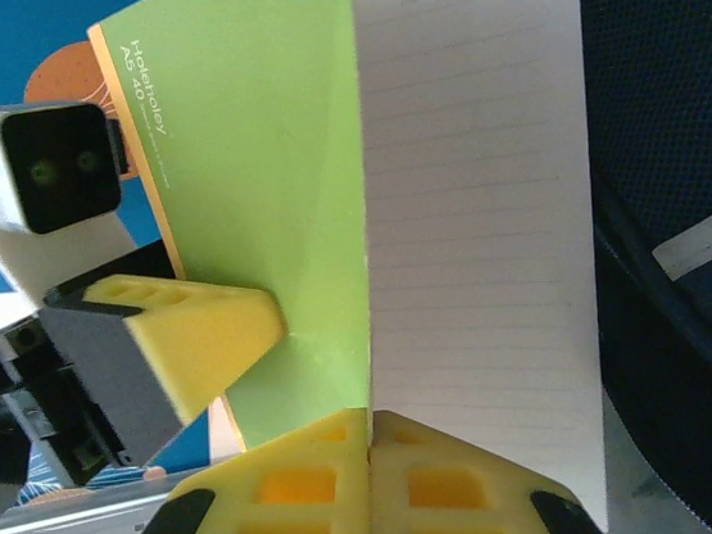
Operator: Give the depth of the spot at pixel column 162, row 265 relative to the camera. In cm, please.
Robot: 20.2 centimeters
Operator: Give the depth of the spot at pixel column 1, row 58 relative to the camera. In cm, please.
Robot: 53.6 centimeters
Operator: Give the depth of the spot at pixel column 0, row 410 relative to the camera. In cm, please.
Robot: 23.8 centimeters
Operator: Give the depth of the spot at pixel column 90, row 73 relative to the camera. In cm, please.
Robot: 57.0 centimeters
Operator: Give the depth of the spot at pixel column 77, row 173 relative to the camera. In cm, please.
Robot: 18.8 centimeters
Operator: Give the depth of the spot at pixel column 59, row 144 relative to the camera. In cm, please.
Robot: 18.2 centimeters
